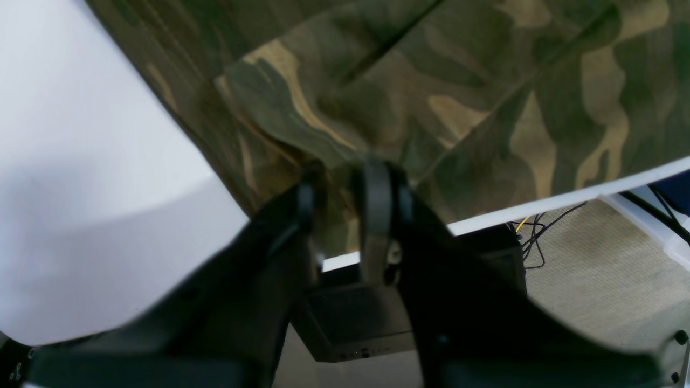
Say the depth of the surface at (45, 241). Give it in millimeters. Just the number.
192
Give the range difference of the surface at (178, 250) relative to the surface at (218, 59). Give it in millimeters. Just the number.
55
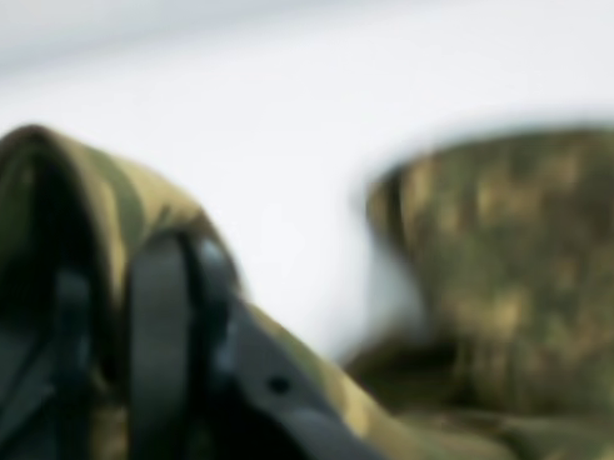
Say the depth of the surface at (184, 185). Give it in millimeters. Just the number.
461
